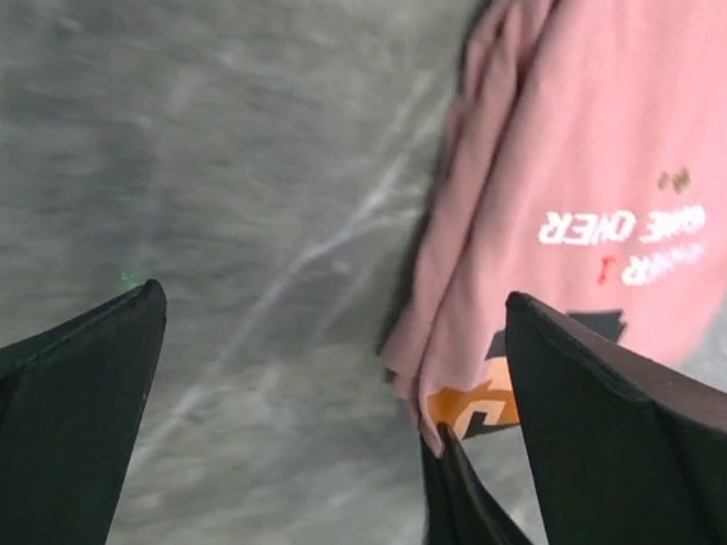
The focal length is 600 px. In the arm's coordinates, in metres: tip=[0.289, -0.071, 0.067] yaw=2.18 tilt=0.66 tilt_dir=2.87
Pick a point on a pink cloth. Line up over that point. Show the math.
Pink cloth: at (653, 79)
Where the gripper would land: (247, 214)
Error right in the image: about 0.147 m
Error up in the image: about 0.034 m
Image right, in the arm's axes = (cos(yaw), sin(yaw)) = (cos(2.18), sin(2.18)) = (-0.572, 0.820)
Image up, in the arm's axes = (-sin(yaw), cos(yaw)) = (-0.820, -0.572)
Move = error right * image right + error up * image up = 0.147 * (-0.572, 0.820) + 0.034 * (-0.820, -0.572) = (-0.112, 0.101) m
Goal = tip + move = (0.289, -0.071) + (-0.112, 0.101) = (0.177, 0.030) m
Distance to move = sqrt((-0.112)^2 + 0.101^2) = 0.151 m
Lined up before moving (within 0.02 m)? 0.151 >= 0.02, so no
